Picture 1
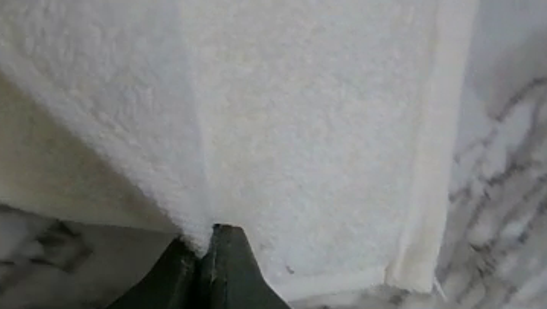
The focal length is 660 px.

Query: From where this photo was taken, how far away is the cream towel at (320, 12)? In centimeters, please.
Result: 17.5
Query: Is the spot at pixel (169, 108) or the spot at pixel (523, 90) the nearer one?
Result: spot at pixel (169, 108)
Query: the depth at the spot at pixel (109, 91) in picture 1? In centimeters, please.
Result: 14.2
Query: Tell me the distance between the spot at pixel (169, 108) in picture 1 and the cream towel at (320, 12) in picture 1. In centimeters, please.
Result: 5.1
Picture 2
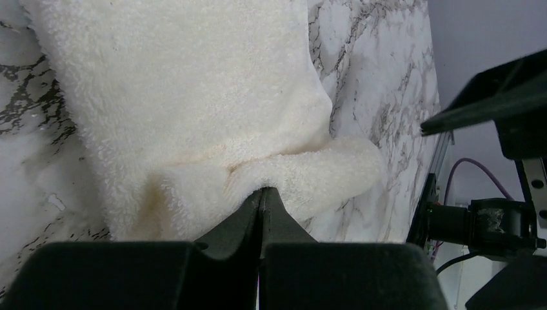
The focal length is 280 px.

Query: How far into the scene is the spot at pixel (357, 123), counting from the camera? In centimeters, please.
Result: 28.5
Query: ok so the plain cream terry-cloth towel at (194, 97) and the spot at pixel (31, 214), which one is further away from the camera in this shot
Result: plain cream terry-cloth towel at (194, 97)
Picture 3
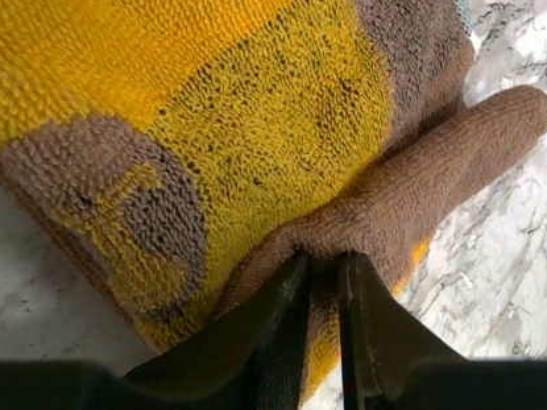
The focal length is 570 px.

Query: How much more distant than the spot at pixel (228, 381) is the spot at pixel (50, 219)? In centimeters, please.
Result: 2.7
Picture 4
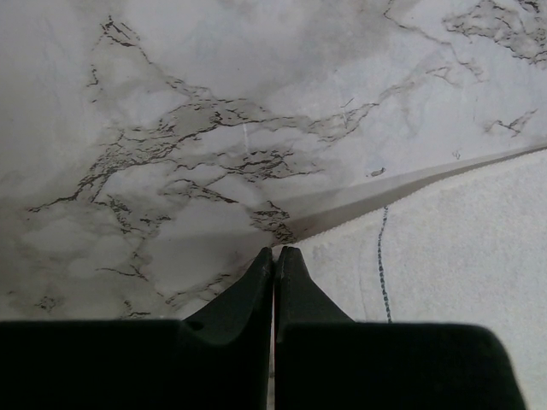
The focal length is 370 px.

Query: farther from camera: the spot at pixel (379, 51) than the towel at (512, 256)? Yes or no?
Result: no
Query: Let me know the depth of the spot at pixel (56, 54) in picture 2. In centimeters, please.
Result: 8.7
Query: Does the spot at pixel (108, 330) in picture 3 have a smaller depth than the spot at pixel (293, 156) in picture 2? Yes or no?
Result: yes
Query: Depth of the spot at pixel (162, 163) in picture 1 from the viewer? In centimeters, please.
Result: 15.0
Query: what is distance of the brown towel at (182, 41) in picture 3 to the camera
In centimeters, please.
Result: 10.5
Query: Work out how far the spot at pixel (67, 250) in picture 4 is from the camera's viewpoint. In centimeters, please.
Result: 16.4
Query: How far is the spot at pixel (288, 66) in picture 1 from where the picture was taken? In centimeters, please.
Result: 17.0
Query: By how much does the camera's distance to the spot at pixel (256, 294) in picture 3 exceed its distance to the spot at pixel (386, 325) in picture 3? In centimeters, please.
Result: 2.0
